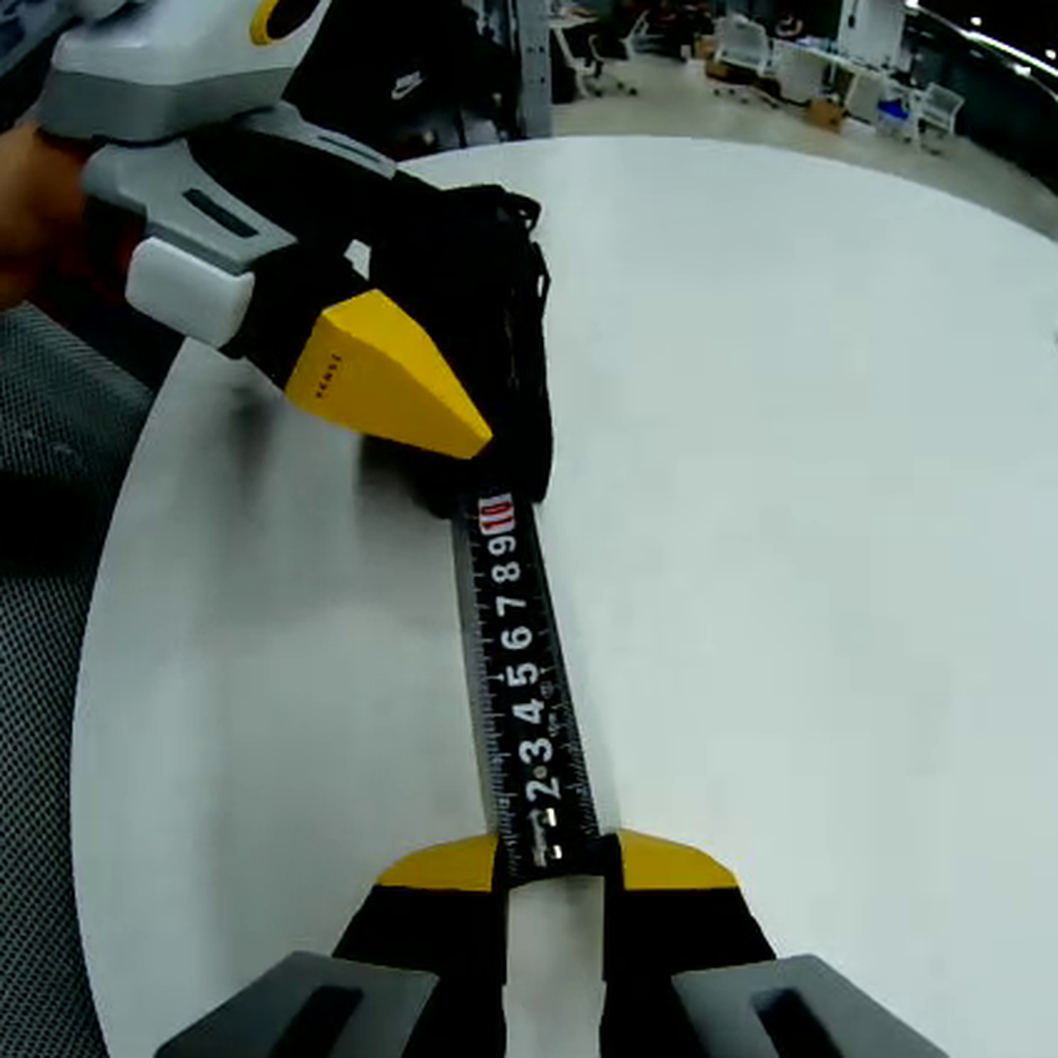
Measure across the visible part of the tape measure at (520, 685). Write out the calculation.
Actual size ≈ 2.3 cm
Opposite edges: (473, 695), (566, 676)
Size in pixels = sqrt((566 - 473)^2 + (695 - 676)^2) = 95 px
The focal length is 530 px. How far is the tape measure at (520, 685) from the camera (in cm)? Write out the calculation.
Distance = focal length * actual size / size in pixels = 530 * 2.3 / 95 = 12.8 cm
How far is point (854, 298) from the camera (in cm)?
22.7
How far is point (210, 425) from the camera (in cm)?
19.9
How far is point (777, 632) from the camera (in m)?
0.151
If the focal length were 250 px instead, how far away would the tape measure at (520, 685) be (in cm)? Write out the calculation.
Distance = focal length * actual size / size in pixels = 250 * 2.3 / 95 = 6.1 cm
